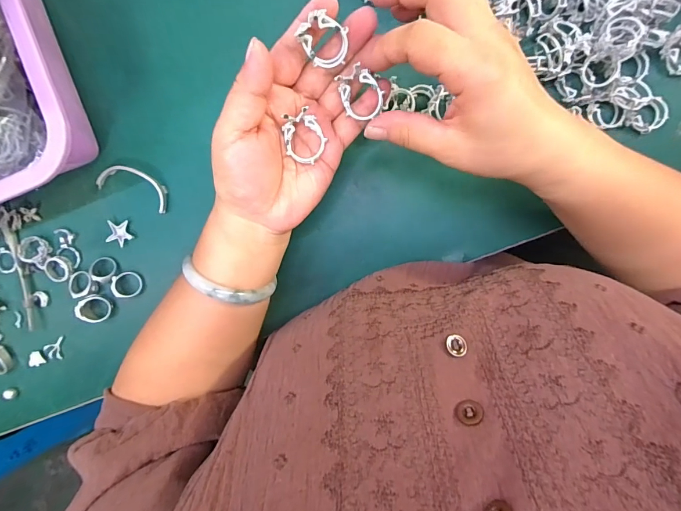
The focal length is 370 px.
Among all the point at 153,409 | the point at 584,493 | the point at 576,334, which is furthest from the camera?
the point at 153,409

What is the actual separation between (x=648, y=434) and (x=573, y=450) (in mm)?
32

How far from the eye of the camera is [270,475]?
0.17 m

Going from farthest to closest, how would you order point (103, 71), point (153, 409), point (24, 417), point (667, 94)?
point (24, 417) → point (103, 71) → point (667, 94) → point (153, 409)

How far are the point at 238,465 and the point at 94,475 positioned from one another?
0.11 metres

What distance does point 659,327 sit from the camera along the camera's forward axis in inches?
7.43

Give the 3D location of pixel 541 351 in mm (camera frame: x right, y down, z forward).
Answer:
(104, 49, 189)

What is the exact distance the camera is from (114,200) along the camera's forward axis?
0.33 m

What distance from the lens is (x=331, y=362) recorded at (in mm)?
211

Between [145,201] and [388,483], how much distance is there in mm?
294

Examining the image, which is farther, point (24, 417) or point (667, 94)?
point (24, 417)

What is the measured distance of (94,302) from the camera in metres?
0.34

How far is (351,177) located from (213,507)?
9.58 inches

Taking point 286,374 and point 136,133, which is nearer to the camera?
point 286,374

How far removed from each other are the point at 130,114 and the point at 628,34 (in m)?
0.40

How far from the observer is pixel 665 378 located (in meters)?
0.17

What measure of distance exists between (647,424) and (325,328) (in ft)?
0.53

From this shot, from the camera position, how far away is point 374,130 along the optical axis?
0.22 meters

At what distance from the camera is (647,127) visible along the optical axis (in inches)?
11.18

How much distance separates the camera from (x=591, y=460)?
15.1cm

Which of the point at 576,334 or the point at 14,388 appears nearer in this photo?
the point at 576,334

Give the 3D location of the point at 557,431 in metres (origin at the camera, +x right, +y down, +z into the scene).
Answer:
(0.094, 0.076, 0.160)

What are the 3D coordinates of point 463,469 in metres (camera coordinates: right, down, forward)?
(0.054, 0.094, 0.162)
